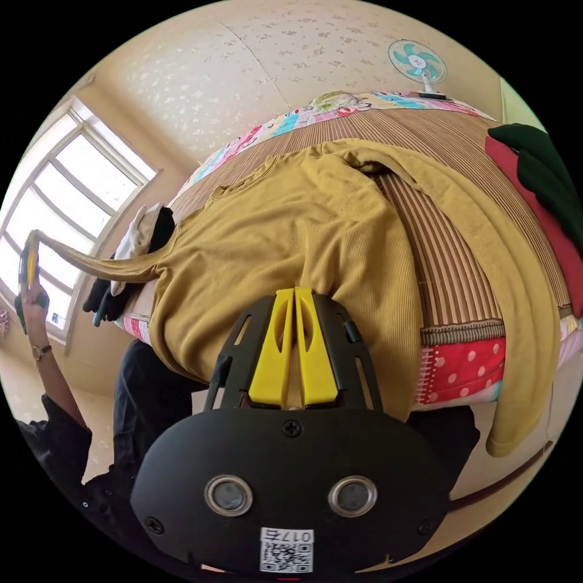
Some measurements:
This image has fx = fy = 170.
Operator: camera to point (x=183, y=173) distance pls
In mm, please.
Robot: 1577 mm
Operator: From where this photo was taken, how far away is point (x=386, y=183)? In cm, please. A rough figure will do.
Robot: 23 cm
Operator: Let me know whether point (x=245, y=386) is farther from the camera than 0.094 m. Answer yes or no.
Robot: No
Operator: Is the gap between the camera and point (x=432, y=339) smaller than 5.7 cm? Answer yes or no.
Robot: No
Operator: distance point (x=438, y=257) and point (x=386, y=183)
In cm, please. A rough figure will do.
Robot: 17 cm
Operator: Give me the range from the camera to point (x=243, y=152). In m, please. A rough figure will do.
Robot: 0.77 m
